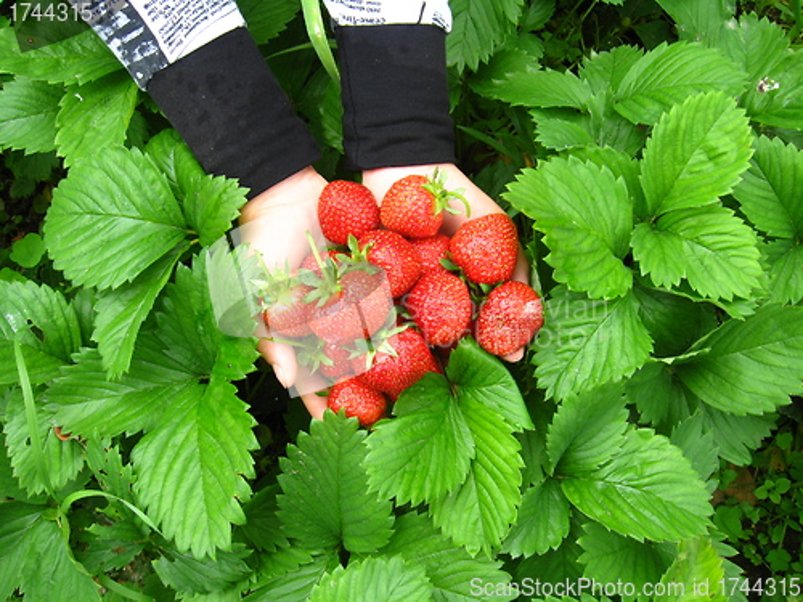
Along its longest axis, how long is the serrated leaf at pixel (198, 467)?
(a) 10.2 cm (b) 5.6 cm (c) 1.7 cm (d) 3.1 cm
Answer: a
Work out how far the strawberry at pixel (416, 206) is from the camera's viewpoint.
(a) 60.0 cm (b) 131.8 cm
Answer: a
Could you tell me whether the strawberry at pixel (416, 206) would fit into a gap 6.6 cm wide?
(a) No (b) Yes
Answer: b
